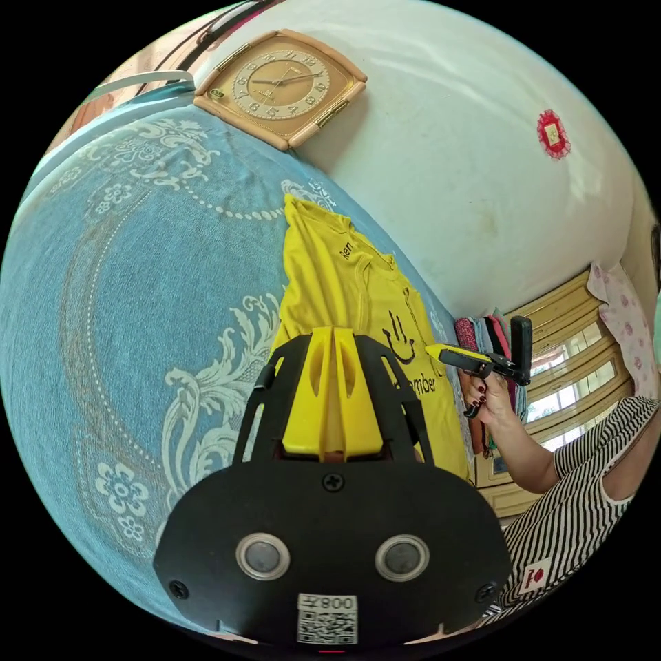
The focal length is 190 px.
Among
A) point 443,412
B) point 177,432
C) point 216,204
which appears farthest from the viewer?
point 443,412

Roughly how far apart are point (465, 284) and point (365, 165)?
1.21 m

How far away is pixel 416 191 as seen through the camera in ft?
2.51

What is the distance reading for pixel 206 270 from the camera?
20.4 cm

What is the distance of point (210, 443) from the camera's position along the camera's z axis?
140 millimetres

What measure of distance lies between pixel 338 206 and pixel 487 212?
3.114 feet

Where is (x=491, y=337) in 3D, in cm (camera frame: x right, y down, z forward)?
(142.8, 1.2, 138.8)

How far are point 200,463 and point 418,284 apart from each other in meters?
1.13

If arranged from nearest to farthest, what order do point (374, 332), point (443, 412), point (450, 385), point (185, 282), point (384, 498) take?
point (384, 498) → point (185, 282) → point (374, 332) → point (443, 412) → point (450, 385)

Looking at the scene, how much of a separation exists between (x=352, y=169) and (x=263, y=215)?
2.245 ft

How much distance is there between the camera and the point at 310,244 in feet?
1.27

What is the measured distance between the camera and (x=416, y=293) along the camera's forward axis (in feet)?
2.74

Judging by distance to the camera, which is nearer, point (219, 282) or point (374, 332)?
point (219, 282)

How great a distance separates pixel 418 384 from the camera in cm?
54.3

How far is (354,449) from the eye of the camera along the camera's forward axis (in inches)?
2.43

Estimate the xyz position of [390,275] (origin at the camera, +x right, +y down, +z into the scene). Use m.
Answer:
(0.211, -0.224, 0.672)

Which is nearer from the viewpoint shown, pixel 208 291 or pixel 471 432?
pixel 208 291

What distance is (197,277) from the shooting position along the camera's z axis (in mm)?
192

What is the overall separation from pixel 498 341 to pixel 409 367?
149.9cm

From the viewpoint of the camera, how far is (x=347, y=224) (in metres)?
0.57

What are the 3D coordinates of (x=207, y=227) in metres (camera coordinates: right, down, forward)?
(-0.182, -0.158, 0.222)

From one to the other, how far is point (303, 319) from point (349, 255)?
0.986ft

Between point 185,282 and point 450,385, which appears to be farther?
point 450,385
